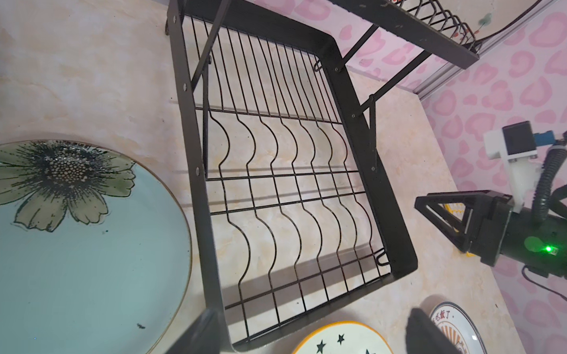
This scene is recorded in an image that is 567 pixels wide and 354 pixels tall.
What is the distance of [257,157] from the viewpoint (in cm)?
38.1

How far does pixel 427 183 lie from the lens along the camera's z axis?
1.965 ft

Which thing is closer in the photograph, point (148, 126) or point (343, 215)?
point (148, 126)

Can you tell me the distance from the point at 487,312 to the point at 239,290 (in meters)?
0.545

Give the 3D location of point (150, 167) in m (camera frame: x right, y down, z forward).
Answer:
(-0.145, -0.010, 0.313)

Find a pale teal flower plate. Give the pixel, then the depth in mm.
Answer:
(55, 263), 245 mm

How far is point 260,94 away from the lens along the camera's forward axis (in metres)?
0.424

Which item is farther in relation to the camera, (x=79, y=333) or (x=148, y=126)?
(x=148, y=126)

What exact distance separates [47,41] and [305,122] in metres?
0.327

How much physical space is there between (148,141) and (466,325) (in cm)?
57.5

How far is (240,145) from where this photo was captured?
0.374 m

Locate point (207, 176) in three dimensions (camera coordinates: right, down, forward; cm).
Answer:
(-8.8, -0.1, 33.1)

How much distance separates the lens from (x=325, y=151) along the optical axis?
1.497 ft

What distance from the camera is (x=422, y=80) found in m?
0.759

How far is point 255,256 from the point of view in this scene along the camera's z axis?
1.081ft

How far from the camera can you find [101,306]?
0.249m

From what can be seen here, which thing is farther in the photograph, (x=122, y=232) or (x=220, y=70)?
(x=220, y=70)

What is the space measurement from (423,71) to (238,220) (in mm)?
692
